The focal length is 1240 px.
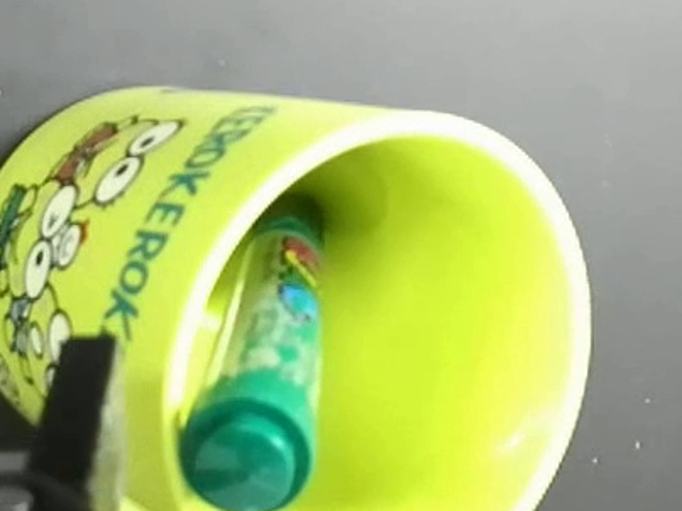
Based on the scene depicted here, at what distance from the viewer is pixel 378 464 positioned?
241 mm

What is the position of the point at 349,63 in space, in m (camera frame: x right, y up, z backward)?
(0.002, 0.047, -0.303)

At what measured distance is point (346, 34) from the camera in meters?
0.30

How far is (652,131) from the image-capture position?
36.9 cm

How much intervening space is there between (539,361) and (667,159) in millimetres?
165

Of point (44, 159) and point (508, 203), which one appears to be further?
point (44, 159)

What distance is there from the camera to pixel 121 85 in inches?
10.56

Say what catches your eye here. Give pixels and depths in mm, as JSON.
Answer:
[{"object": "green stick-like marker", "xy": [266, 376], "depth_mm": 180}, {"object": "yellow cylindrical mug", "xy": [241, 151], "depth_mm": 191}]

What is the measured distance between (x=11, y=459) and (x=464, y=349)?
10.3 centimetres

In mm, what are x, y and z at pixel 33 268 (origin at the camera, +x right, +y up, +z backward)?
(-55, -2, -219)

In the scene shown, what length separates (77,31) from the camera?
260 mm

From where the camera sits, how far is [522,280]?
0.23 meters

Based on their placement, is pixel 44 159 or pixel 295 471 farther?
pixel 44 159

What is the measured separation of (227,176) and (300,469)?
45 millimetres

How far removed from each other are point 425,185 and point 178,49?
0.08 metres

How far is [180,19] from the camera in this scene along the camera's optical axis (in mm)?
274

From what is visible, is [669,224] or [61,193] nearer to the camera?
[61,193]

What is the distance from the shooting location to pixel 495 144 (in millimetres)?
202
